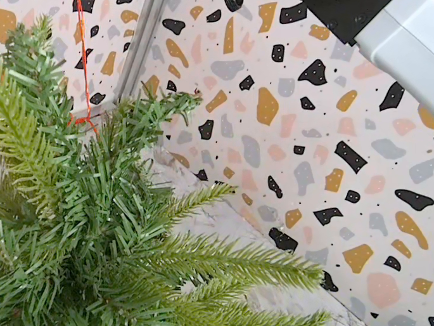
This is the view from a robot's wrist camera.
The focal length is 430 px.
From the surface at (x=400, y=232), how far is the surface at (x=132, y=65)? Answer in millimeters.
Looks like 567 millimeters.
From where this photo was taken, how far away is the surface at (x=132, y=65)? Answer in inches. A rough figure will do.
It's roughly 36 inches from the lens.
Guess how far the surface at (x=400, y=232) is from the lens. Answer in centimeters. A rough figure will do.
Around 78 centimeters.
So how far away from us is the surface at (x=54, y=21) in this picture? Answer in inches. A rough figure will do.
The depth is 26 inches.
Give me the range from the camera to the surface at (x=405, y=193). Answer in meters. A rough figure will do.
The surface at (x=405, y=193) sits about 0.77 meters away.
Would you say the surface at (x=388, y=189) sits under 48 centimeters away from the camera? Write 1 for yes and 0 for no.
0
